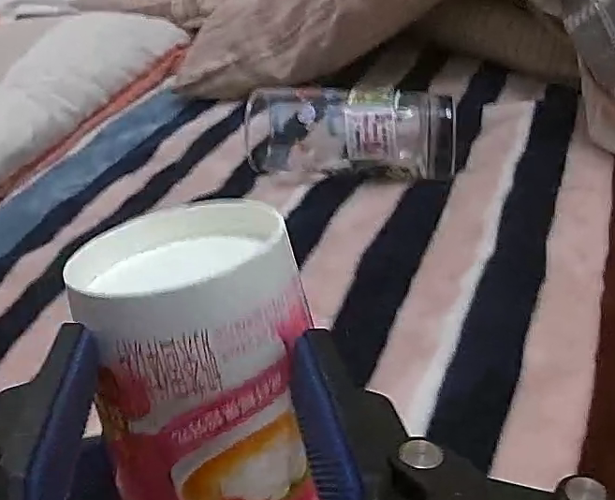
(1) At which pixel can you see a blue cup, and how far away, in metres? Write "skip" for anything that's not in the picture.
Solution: skip
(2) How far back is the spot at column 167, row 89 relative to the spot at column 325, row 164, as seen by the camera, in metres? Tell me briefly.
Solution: Close to 0.218 m.
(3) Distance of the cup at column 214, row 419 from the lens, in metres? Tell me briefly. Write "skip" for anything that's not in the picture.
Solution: That's 0.117 m.
